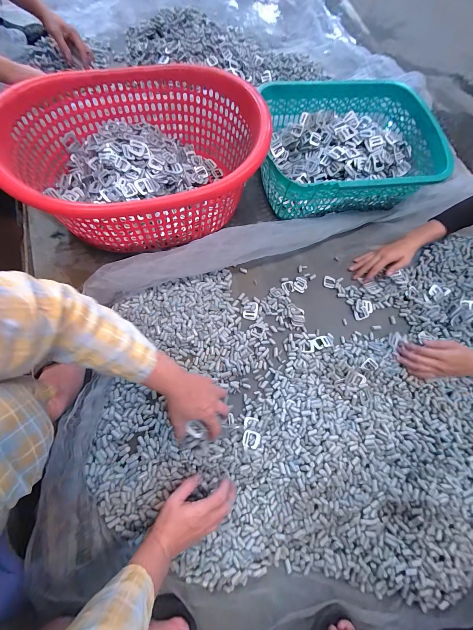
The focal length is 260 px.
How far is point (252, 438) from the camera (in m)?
0.489
